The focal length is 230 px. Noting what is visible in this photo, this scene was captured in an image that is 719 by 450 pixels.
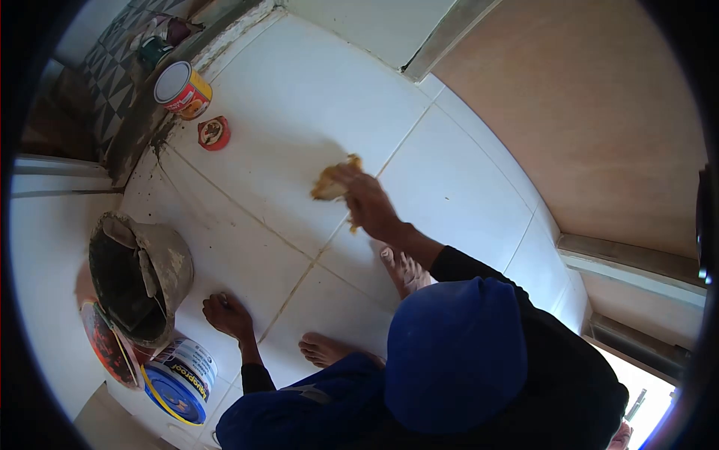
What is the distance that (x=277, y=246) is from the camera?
49.3cm

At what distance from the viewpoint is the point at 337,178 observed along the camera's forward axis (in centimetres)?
42.4

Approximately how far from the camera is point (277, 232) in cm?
49.1

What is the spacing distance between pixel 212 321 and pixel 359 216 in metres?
0.449

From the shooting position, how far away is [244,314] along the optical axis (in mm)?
452

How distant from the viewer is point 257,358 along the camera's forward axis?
42.5 centimetres

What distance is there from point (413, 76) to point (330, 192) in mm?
377

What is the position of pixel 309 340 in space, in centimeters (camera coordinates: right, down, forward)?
(-13.4, 29.1, 50.8)

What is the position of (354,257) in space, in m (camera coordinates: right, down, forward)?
(-0.021, 0.079, 0.518)

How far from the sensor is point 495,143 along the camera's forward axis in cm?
57.8

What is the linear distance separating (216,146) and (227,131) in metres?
0.042

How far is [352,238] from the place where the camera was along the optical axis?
51.3cm

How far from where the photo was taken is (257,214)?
47.8 centimetres

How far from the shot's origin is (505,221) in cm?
60.1

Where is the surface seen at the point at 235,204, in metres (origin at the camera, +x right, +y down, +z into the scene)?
(-0.294, -0.043, 0.468)

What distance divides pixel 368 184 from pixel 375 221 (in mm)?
69

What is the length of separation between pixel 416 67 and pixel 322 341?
70.5 cm
